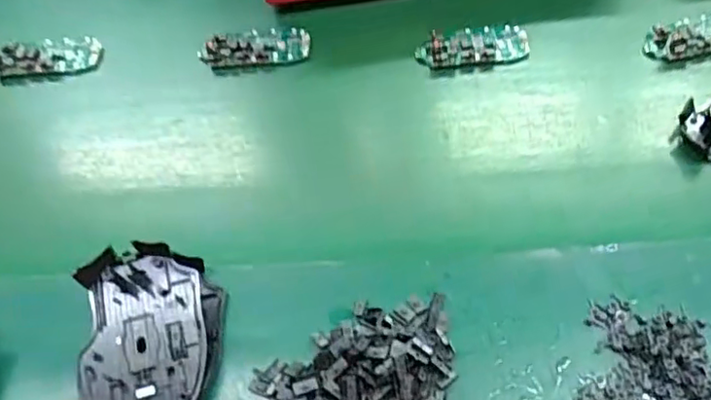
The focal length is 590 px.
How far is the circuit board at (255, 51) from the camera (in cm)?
52.8
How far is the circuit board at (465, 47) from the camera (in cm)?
51.9
